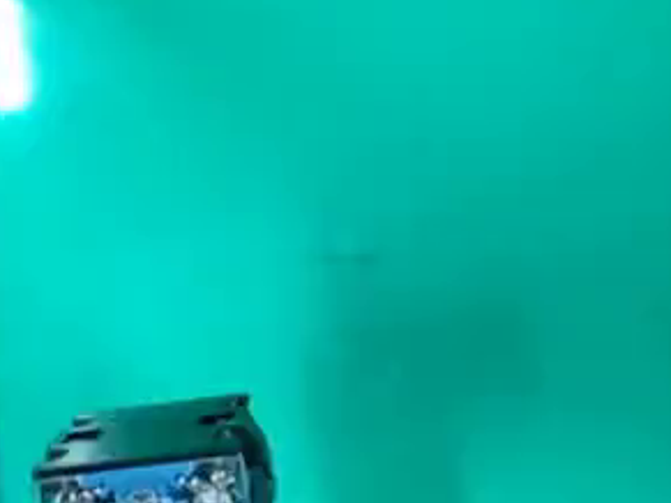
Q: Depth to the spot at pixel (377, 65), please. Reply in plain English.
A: Roughly 236 millimeters.
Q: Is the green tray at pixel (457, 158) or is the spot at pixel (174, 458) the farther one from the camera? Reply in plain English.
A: That's the green tray at pixel (457, 158).
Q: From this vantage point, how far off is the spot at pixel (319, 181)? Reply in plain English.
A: It's about 233 millimeters away.
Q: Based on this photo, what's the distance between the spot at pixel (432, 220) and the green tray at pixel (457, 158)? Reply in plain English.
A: The distance is about 17 millimeters.
